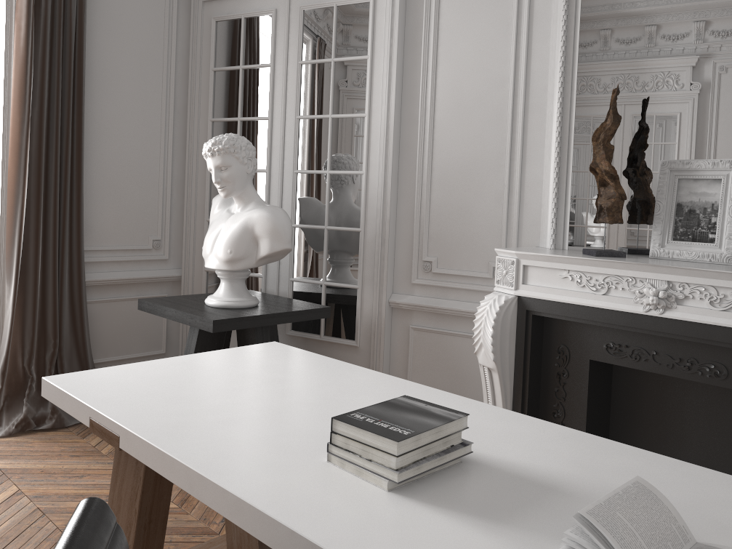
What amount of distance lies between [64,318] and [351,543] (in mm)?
3205

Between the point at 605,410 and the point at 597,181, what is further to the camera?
the point at 605,410

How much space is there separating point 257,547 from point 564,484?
3.15ft

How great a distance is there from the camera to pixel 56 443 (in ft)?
11.3

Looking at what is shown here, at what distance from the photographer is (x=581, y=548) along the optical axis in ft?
3.51

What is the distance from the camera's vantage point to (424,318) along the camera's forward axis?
3647mm

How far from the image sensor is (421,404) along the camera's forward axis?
1557mm

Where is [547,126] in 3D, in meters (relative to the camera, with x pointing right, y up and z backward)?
(0.92, 0.75, -3.22)

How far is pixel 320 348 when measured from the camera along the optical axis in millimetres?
3925

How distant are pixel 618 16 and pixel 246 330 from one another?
7.86 feet

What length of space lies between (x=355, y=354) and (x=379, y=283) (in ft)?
1.50

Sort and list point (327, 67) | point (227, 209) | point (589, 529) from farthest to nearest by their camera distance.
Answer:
point (327, 67)
point (227, 209)
point (589, 529)

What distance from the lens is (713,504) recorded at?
1341 mm

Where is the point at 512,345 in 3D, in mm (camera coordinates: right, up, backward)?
(663, -316, -2939)

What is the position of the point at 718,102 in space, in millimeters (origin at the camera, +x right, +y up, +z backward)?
(1473, 719, -2637)

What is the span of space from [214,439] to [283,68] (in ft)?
9.41

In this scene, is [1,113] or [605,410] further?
[1,113]

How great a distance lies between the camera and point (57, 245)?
3.70 metres

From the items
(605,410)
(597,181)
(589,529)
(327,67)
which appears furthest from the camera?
(327,67)

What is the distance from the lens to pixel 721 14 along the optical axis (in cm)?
260

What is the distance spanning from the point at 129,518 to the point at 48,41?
9.56 feet

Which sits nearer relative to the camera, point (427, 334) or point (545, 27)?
point (545, 27)

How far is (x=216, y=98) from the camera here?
4.19 m
